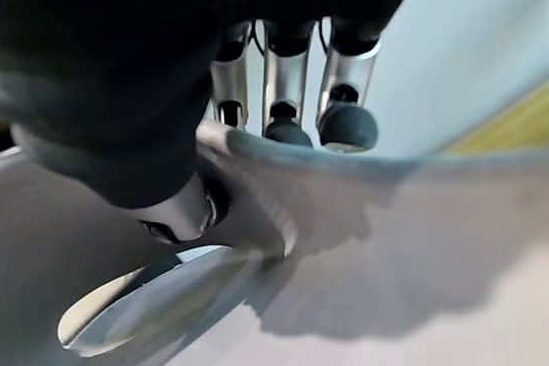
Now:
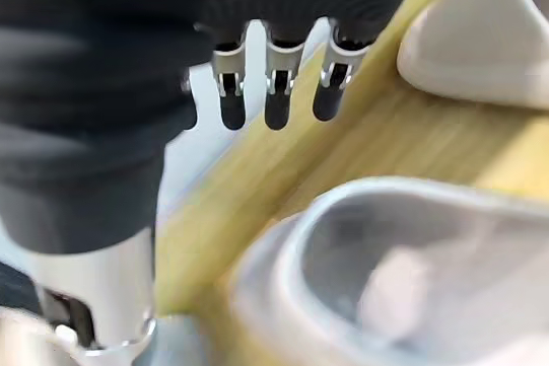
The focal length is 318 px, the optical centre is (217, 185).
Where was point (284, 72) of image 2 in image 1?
on the gripper
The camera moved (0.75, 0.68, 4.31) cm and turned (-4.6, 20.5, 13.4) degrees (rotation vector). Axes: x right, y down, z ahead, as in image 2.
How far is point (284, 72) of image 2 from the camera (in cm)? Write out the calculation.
In image 1: it moves with the camera, so can't triangulate
Depth ≈ 13.6 cm
